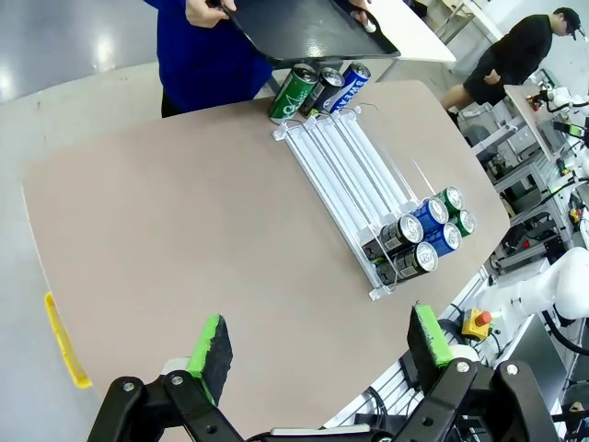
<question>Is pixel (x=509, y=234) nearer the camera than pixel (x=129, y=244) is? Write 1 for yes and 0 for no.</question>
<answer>0</answer>
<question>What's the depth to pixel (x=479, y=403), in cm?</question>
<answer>about 8.6 cm</answer>
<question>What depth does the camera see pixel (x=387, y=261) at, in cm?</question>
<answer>about 58.3 cm</answer>
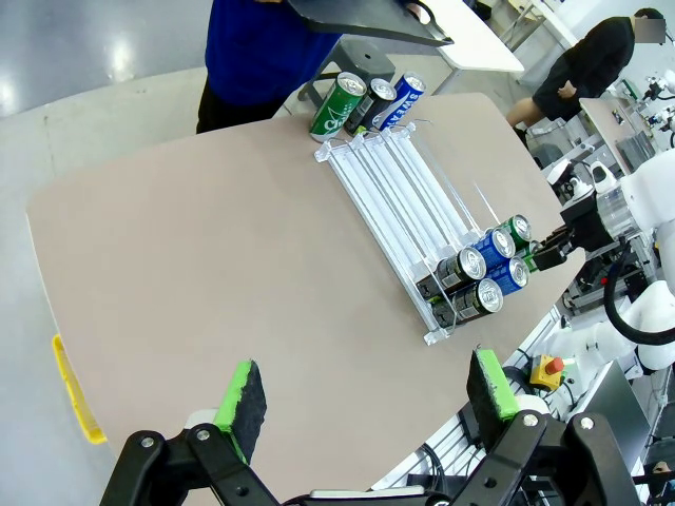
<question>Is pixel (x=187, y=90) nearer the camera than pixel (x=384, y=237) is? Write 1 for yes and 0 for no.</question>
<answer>0</answer>
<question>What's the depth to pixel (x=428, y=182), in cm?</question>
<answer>about 74.2 cm</answer>
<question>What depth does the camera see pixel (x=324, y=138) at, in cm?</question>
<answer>about 66.1 cm</answer>
